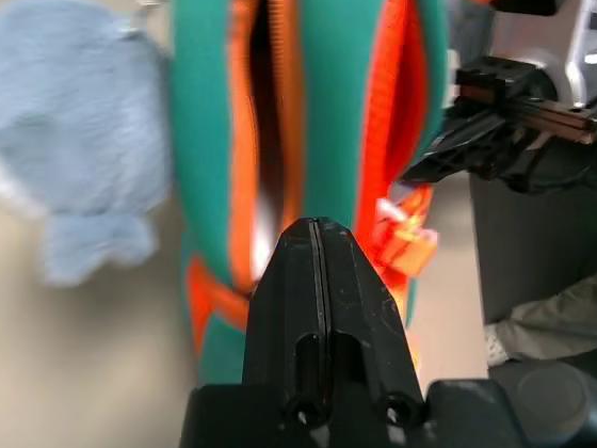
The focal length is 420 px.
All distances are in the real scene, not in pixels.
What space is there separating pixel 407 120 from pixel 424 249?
70mm

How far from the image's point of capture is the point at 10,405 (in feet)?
0.712

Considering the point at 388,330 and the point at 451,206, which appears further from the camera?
the point at 451,206

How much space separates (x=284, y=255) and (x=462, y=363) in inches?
9.70

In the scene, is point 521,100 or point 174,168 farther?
point 521,100

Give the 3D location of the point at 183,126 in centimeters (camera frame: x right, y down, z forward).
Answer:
(-4.4, -3.8, 16.1)

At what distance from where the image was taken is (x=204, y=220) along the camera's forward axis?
174mm

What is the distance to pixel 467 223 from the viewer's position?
0.400 m

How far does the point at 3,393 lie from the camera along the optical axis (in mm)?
220

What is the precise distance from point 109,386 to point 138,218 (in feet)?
0.408

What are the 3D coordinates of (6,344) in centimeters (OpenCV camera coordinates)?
(-16.8, 6.9, 23.7)

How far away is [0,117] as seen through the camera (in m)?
0.136

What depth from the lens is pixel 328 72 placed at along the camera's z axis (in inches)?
5.63

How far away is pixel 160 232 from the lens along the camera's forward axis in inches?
12.69

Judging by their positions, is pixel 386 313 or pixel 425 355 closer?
pixel 386 313

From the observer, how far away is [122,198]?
0.158 m

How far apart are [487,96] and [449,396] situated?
0.748ft
